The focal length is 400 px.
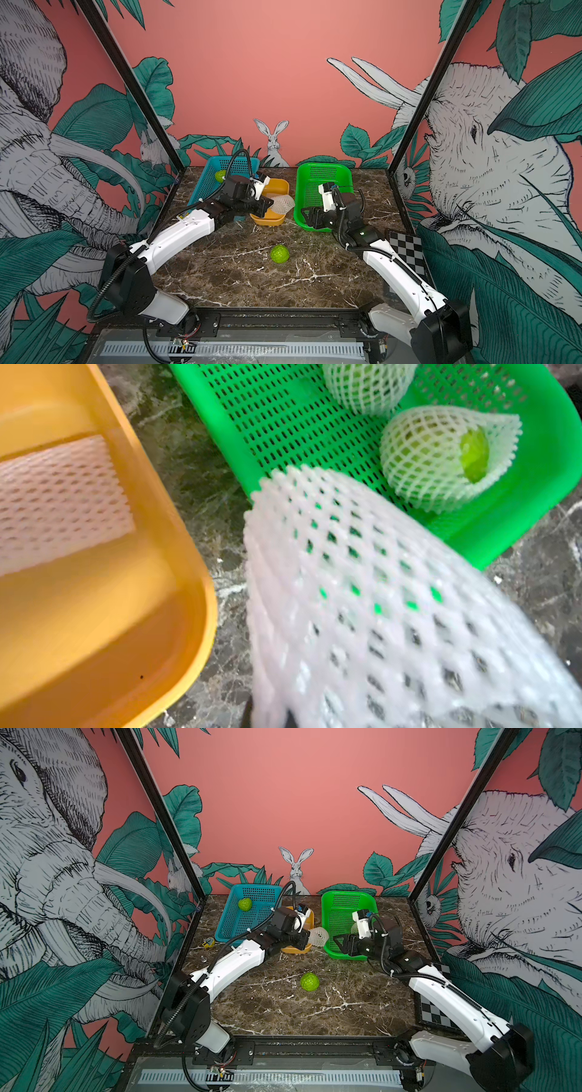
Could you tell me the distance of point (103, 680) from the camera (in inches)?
10.28

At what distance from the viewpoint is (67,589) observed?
0.880ft

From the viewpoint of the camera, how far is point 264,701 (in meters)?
0.087

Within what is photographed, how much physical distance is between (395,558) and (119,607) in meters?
0.224

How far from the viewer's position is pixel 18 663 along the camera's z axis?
0.251 m

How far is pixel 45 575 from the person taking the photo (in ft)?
0.875

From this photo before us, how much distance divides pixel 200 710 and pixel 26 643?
116mm

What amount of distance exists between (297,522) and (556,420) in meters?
0.286

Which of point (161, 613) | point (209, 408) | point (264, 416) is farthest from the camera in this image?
point (264, 416)

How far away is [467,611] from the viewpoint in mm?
94

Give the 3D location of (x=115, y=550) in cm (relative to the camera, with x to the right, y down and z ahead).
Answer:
(-12.4, 0.2, 28.1)

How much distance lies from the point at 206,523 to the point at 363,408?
168 mm

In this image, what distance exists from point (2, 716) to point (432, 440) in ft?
1.048

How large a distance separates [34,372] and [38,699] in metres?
0.203

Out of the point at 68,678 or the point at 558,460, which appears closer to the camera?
the point at 68,678

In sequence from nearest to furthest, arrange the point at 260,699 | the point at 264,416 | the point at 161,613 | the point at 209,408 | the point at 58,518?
1. the point at 260,699
2. the point at 209,408
3. the point at 58,518
4. the point at 161,613
5. the point at 264,416

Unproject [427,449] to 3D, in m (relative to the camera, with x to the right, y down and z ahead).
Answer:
(0.098, -0.067, 0.291)

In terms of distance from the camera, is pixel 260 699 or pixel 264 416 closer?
pixel 260 699

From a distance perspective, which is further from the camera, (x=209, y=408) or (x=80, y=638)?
(x=80, y=638)

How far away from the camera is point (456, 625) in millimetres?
91

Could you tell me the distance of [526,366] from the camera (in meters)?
0.312

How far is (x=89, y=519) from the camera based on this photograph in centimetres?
26.3

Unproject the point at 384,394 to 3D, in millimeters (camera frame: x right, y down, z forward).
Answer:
(79, -122, 333)
